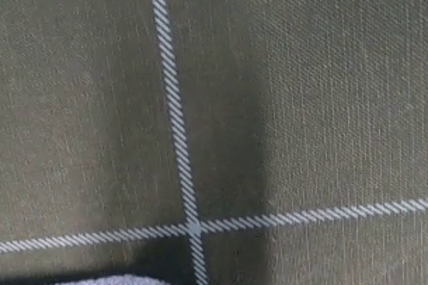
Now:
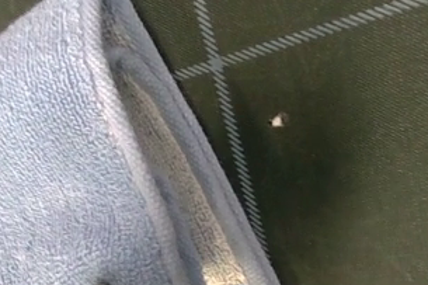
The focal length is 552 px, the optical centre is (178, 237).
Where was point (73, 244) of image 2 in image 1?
out of view
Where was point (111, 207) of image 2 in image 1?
out of view
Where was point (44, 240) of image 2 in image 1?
out of view
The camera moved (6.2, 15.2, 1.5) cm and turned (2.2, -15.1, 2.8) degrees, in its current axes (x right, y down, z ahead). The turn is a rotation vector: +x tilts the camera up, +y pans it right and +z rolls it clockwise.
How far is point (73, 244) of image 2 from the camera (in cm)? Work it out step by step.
Match in image 1: out of view, so can't triangulate
Depth by eye ≈ 16.3 cm
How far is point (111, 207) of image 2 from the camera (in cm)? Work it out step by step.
Match in image 1: out of view, so can't triangulate
Depth by eye ≈ 15.5 cm
